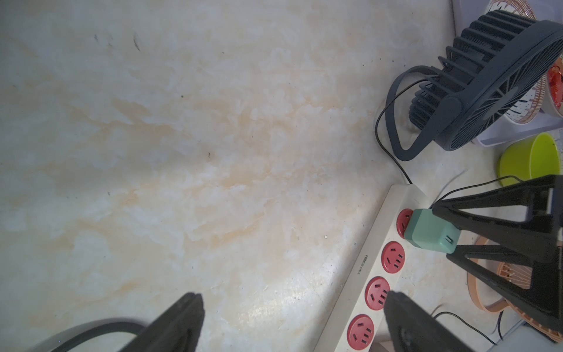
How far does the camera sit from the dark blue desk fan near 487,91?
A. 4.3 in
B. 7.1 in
B
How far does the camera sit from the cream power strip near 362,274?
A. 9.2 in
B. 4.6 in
A
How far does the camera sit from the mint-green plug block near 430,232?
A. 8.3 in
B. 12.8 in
A
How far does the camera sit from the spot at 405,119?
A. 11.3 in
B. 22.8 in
A
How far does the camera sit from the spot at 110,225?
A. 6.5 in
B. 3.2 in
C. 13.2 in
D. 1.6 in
A
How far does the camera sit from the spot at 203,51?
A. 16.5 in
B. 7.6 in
B
